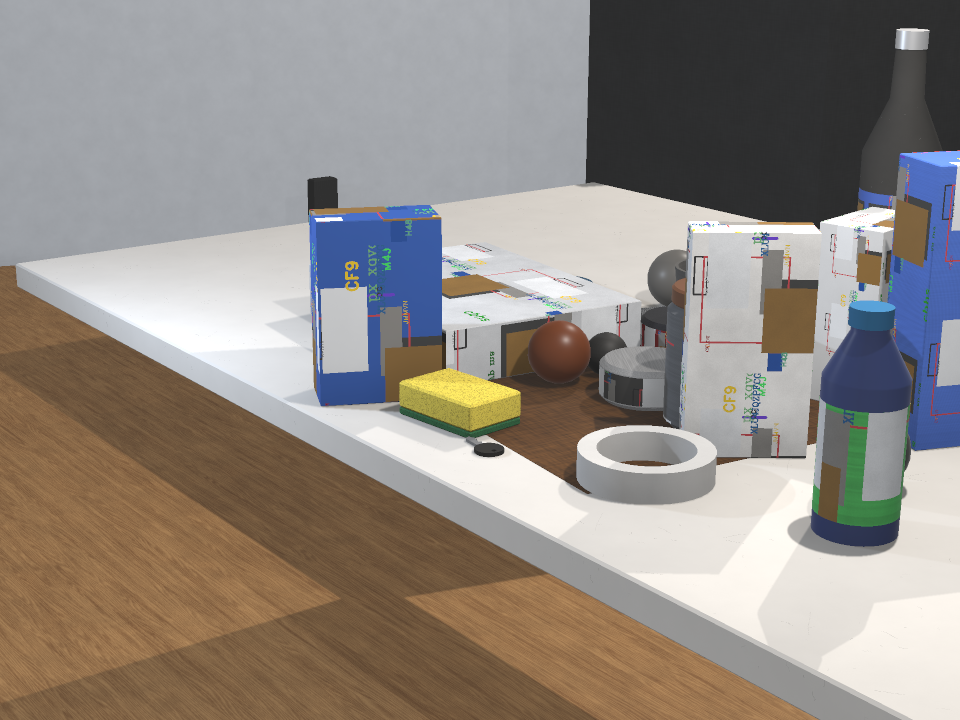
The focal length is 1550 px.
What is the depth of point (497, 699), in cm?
209.5
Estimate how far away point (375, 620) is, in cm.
231.8
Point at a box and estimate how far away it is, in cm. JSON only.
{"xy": [749, 336], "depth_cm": 118.9}
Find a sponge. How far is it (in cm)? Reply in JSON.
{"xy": [459, 403], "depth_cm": 125.7}
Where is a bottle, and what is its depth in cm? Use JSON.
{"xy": [862, 433], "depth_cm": 103.4}
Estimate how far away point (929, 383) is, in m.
1.22
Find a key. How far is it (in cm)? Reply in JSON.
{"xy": [485, 448], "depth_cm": 122.8}
